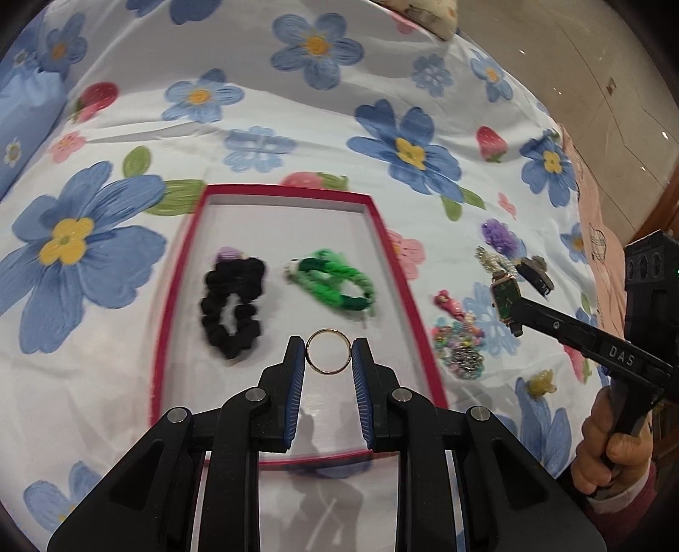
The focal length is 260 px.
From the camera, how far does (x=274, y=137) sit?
36.7 cm

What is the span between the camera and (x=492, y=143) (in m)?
0.524

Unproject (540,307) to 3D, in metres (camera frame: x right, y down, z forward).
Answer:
(0.159, 0.021, 0.146)

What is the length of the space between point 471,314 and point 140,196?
42.8 cm

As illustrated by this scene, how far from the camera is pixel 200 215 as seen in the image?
265mm

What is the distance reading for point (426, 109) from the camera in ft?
1.544

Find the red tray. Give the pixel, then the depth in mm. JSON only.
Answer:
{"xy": [399, 292], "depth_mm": 250}

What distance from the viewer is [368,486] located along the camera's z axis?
0.427 feet

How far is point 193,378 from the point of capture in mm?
169

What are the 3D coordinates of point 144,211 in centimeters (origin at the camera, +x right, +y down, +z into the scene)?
(-21.1, -7.8, 24.2)

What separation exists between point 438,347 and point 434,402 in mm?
73

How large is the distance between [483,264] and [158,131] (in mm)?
554

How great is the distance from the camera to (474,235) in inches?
15.84

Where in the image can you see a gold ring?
(328, 351)

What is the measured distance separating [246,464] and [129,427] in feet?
0.506

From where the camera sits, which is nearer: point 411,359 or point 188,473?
point 188,473

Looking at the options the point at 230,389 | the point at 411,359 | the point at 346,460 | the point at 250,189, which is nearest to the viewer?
the point at 346,460

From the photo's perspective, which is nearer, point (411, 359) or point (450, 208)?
point (411, 359)

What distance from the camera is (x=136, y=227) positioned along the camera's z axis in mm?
228
